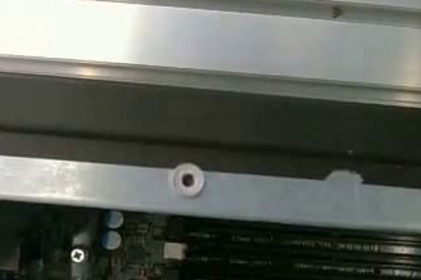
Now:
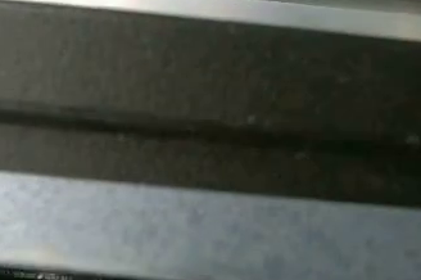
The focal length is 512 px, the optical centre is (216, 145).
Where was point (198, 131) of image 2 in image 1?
moved
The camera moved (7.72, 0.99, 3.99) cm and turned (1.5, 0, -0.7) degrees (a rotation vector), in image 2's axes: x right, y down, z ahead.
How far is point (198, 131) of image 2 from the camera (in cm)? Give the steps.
Match in image 1: it moved, so can't triangulate
Depth ≈ 3.5 cm
